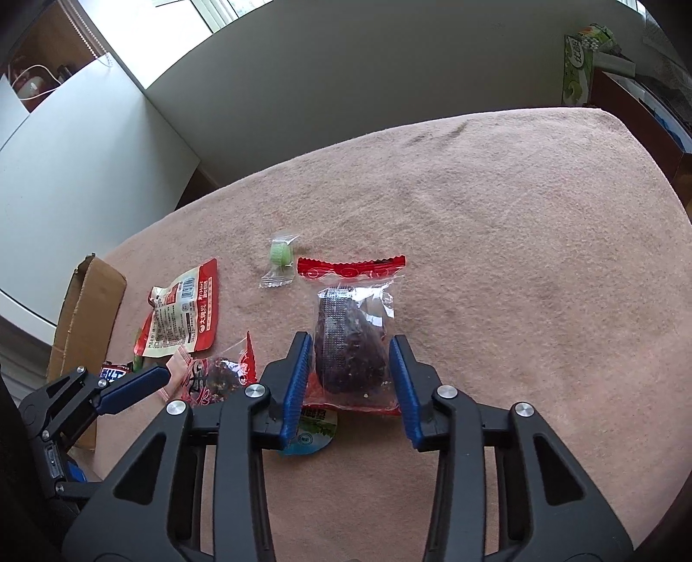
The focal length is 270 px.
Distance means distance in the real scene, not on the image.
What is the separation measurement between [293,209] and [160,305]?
0.472 feet

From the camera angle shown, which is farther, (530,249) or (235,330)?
(235,330)

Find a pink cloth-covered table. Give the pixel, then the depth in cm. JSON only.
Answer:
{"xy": [519, 225], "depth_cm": 13.1}

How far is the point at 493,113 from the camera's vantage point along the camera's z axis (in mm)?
181

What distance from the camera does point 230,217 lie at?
0.231m

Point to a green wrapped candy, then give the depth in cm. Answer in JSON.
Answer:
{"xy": [280, 255], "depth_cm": 17.0}

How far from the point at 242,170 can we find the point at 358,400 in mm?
829

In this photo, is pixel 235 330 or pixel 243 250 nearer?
pixel 235 330

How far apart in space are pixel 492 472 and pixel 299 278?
0.508 feet

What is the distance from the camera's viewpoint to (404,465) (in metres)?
0.096

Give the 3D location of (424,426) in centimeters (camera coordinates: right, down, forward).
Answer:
(2.2, 4.4, 6.5)

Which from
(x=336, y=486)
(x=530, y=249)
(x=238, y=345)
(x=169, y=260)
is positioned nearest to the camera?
(x=336, y=486)

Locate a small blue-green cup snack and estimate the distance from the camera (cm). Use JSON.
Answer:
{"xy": [309, 437], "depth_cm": 11.0}

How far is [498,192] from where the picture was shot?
14.6 centimetres

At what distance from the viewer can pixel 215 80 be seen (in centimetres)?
48.1

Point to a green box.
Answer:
[578,65]

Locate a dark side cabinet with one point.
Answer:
[637, 106]

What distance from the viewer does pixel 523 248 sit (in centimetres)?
12.4

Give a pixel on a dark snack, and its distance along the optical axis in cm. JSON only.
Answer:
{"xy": [350, 342], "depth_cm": 10.3}

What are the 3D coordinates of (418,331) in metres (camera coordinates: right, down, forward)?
(0.035, 0.029, 0.127)

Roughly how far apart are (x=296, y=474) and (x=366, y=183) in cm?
19.3

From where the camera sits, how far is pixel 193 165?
0.679 metres

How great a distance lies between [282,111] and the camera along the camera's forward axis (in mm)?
586
